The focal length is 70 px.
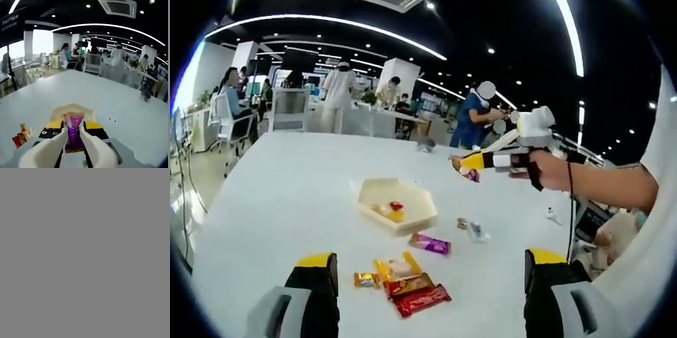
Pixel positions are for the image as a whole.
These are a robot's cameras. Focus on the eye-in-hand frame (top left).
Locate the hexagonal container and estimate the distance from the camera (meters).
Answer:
(74, 109), 0.363 meters

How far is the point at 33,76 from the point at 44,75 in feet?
1.642

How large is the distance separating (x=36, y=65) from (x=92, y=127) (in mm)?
3293

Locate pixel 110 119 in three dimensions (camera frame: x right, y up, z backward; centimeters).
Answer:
(14.0, -18.2, -33.6)

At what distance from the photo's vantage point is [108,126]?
30.0 cm

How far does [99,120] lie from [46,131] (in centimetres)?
31.5

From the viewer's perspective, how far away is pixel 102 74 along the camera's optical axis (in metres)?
2.011

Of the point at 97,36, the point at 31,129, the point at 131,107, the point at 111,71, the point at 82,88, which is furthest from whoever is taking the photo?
the point at 97,36

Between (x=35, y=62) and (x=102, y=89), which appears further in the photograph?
(x=35, y=62)

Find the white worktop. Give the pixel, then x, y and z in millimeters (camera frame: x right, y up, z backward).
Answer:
(118, 111), at (214, -164, -394)

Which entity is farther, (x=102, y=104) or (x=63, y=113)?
(x=102, y=104)

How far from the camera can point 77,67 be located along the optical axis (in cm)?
237.5

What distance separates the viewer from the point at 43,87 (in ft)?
1.765

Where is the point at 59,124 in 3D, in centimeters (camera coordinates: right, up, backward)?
(-3.2, -5.6, -8.8)

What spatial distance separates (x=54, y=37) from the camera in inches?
179.35

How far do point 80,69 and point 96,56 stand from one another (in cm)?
100.1

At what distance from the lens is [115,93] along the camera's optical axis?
593 millimetres

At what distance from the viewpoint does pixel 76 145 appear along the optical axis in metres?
0.084

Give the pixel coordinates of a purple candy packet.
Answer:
(74, 134)

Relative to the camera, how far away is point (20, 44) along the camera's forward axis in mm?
2589
